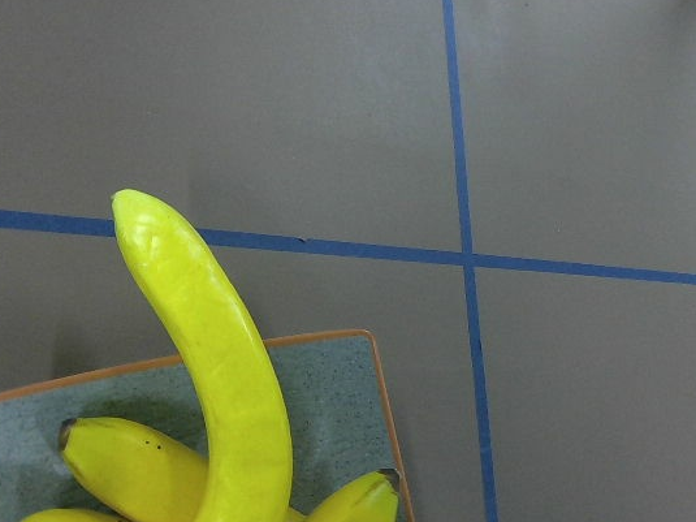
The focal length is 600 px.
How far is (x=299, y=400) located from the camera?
32.2cm

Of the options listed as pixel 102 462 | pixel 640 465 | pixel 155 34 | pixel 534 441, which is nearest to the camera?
pixel 102 462

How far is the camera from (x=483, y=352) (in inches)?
17.51

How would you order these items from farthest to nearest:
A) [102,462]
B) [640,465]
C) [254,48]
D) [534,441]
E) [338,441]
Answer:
1. [640,465]
2. [534,441]
3. [254,48]
4. [338,441]
5. [102,462]

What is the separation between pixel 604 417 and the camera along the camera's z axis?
483 mm

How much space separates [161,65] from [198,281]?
19.2cm

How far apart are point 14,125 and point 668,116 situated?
58.3 centimetres

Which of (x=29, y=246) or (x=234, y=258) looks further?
(x=234, y=258)

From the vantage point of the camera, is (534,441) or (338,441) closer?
(338,441)

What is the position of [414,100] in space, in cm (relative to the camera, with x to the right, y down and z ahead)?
(5.2, -12.4, 46.7)

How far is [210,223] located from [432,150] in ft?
0.609

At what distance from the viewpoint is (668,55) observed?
2.073ft

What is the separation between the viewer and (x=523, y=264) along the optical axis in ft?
1.575

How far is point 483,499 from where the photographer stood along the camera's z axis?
0.418m

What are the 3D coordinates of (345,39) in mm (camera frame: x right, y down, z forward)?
(-2, -166, 451)

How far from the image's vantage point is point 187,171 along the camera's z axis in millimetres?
376

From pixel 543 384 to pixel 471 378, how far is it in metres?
0.067

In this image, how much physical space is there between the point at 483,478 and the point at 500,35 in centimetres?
36.6

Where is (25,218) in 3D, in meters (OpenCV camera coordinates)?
(-0.176, -0.023, 0.330)

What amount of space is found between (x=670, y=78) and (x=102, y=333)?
601 mm

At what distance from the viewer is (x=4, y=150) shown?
33.3 centimetres

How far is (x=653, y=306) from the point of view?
537 millimetres

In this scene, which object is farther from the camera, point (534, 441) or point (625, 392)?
point (625, 392)
